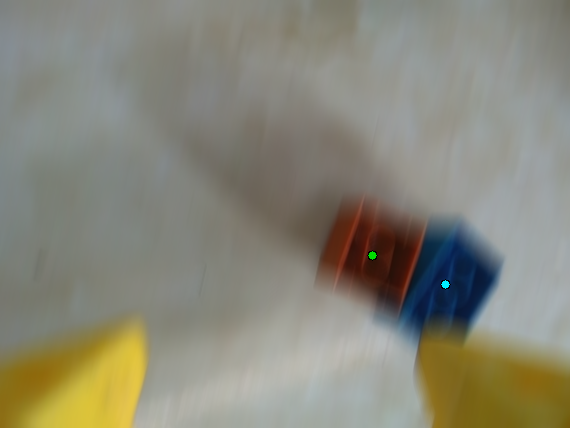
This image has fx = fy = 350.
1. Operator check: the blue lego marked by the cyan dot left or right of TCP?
Right.
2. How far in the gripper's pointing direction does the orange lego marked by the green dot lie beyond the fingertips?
5.5 cm.
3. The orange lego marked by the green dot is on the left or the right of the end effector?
Right.
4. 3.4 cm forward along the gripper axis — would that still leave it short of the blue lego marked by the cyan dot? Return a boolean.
True
